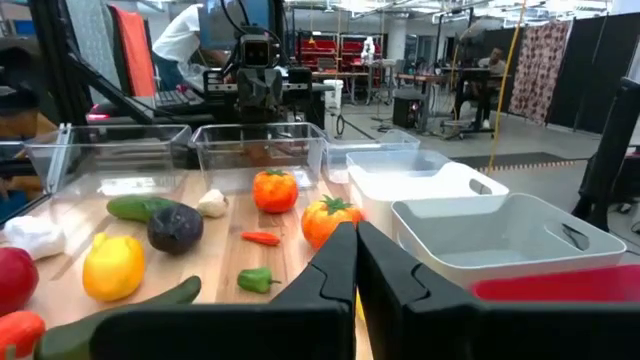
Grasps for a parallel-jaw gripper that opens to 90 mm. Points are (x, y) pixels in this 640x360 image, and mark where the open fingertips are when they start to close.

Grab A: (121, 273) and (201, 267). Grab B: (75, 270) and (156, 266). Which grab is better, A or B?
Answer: B

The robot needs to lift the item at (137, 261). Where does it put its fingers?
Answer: [[72, 272], [159, 262]]

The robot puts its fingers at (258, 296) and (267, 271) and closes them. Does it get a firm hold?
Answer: Yes

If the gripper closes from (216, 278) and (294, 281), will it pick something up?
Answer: Yes

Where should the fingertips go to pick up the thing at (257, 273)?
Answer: [[226, 278], [283, 285]]

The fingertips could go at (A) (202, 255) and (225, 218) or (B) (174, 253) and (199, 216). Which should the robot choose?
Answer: B

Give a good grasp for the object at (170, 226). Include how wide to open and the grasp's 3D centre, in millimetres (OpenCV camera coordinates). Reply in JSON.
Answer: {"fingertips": [[145, 230], [207, 234]], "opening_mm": 81, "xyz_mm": [-185, 63, 404]}

